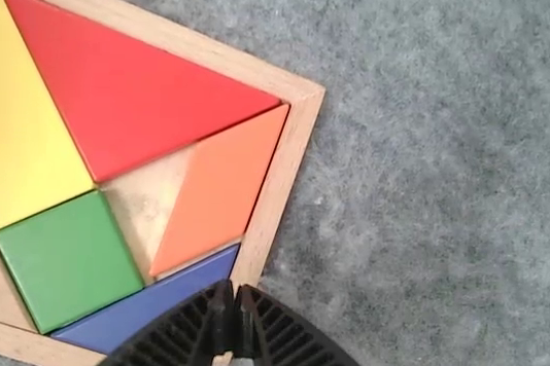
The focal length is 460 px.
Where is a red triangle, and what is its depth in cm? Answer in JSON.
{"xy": [130, 89], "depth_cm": 15.3}
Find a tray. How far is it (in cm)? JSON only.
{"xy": [302, 114], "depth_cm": 16.3}
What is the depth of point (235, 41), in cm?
16.8
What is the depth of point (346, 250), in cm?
17.4
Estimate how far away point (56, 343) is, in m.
0.15
